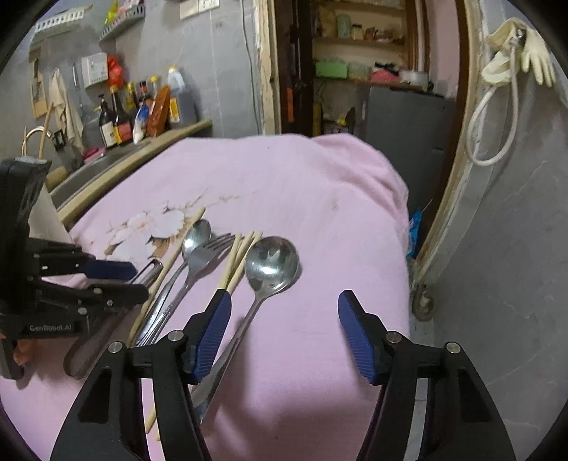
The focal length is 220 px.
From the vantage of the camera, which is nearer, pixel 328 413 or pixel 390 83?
pixel 328 413

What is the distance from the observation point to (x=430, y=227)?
821 mm

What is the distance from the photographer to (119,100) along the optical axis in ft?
1.783

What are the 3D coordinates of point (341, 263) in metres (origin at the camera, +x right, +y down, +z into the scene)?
(0.049, 0.021, 0.173)

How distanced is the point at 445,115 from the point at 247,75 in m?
0.917

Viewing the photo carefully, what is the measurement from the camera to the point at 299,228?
0.211 meters

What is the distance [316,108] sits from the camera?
1.481 meters

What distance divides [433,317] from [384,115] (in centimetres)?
97.7

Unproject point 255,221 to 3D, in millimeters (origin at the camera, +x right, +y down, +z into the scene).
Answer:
(-27, -16, 227)

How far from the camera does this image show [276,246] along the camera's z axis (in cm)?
16.7

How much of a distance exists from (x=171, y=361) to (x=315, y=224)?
17.8 centimetres

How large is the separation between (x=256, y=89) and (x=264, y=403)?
0.787 m

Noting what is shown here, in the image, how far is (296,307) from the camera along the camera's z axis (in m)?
0.147

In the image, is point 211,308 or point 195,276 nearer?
point 211,308

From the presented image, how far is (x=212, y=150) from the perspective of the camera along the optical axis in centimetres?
39.4

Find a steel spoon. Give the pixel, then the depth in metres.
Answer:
(271, 264), 0.161 metres

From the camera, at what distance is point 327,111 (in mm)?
1695

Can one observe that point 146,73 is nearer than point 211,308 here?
No
